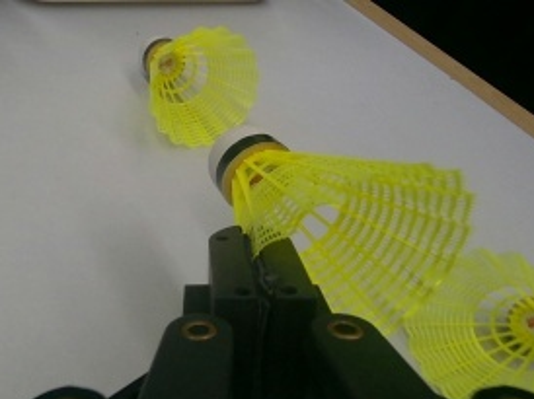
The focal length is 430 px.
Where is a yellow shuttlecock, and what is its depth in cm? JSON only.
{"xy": [199, 65], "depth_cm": 25.0}
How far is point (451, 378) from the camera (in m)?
0.181
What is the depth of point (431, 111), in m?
0.335
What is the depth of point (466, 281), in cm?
18.6
